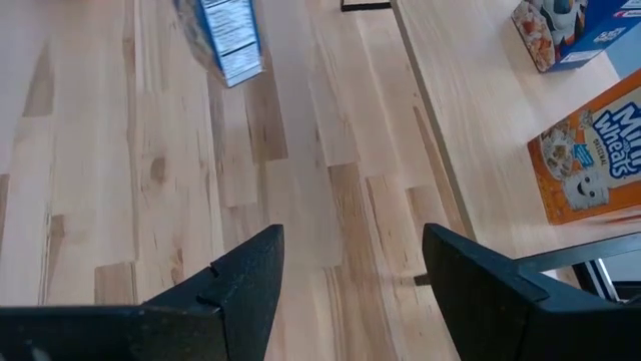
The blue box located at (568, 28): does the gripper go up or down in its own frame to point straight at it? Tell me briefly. Move up.
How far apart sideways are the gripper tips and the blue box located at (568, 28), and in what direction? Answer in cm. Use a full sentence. Compared with the fingertips, the blue box located at (568, 28) sits off to the side by 18.7 cm right.
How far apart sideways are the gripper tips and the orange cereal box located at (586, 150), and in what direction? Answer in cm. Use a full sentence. Compared with the fingertips, the orange cereal box located at (586, 150) sits off to the side by 16.3 cm right.
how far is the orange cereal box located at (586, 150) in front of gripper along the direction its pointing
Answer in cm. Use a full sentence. The orange cereal box located at (586, 150) lies ahead of the gripper tips, along the gripper axis, by 11.4 cm.
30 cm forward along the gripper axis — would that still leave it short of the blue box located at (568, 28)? no
